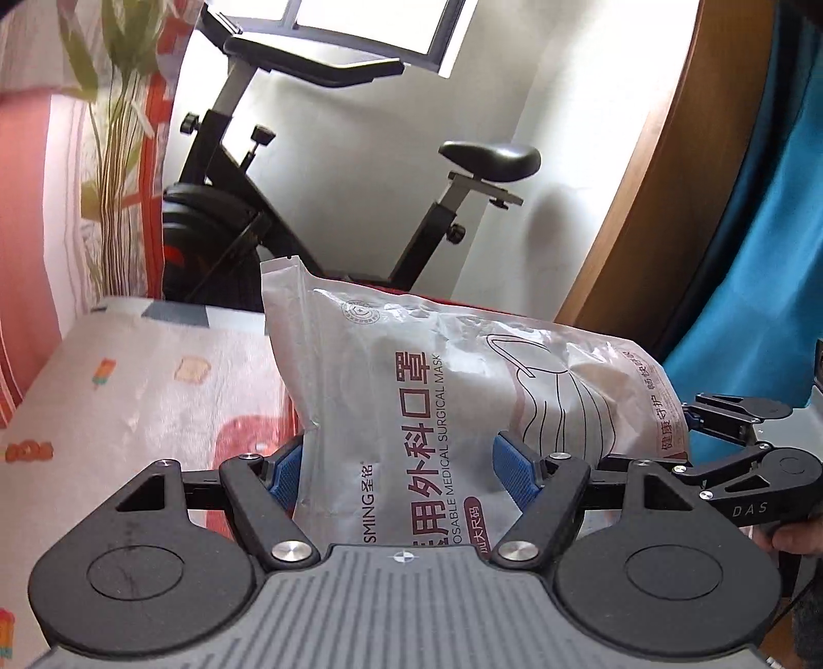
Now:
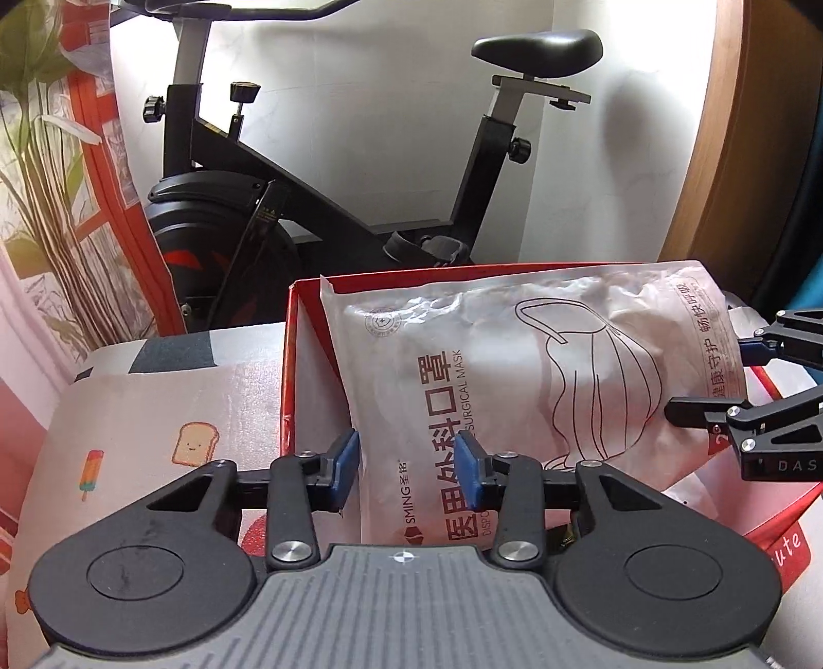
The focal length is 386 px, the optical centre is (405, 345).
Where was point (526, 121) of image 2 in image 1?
[467, 212]
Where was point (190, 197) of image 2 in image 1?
[194, 205]
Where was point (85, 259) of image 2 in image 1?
[120, 225]
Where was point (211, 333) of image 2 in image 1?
[207, 307]
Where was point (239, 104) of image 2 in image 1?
[256, 144]
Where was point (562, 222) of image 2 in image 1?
[481, 298]
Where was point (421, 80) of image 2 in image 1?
[394, 159]
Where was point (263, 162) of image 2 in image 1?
[259, 195]
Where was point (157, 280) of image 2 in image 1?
[155, 264]
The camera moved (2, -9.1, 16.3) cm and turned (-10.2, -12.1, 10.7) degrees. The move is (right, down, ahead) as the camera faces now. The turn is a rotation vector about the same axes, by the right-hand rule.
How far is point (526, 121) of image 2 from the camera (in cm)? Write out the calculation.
Match in image 1: (467, 212)
Lens distortion: too large to triangulate
Depth ≈ 85.5 cm
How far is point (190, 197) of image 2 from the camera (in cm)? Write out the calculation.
Match in image 1: (194, 205)
Lens distortion: too large to triangulate
Depth ≈ 58.1 cm
